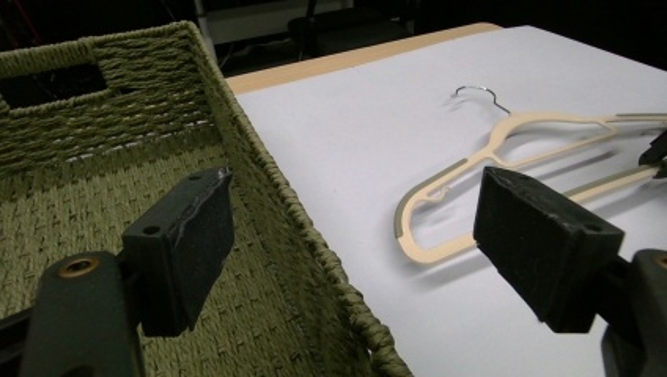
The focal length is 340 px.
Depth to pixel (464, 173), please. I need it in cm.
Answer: Close to 34.4 cm.
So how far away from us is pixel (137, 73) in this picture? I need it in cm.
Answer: Approximately 33.0 cm.
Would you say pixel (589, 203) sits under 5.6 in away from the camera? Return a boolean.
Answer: False
